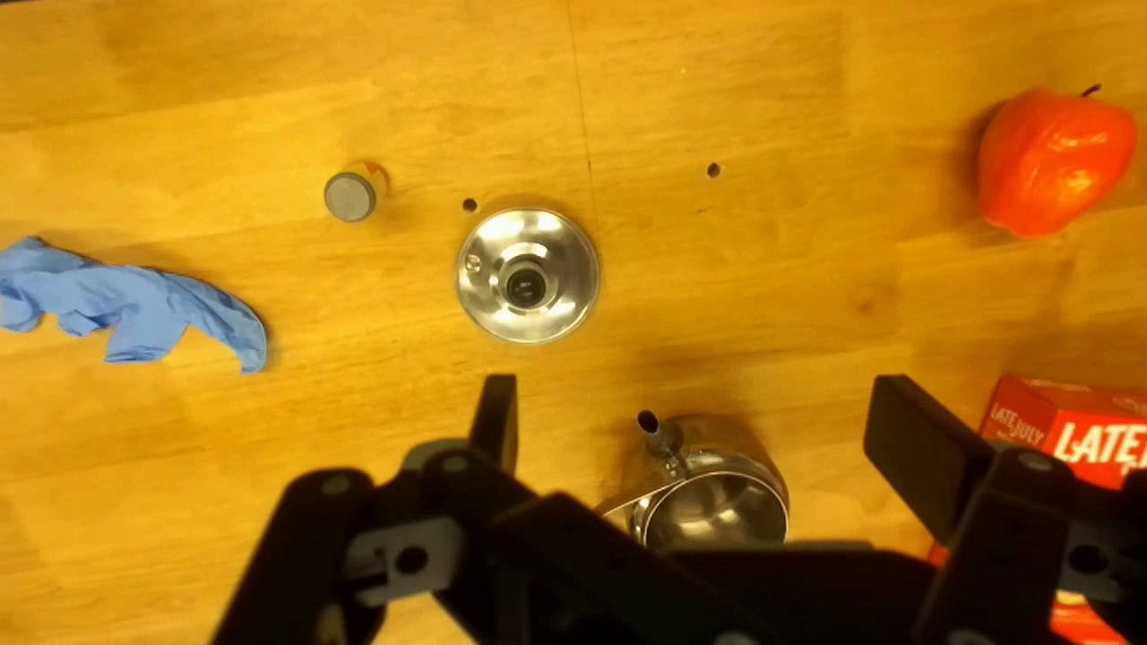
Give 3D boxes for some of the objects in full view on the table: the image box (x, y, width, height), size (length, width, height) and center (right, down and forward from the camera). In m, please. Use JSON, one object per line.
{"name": "silver metal lid", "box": [456, 209, 143, 135], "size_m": [0.089, 0.088, 0.030], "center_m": [-0.029, -0.030, 0.428]}

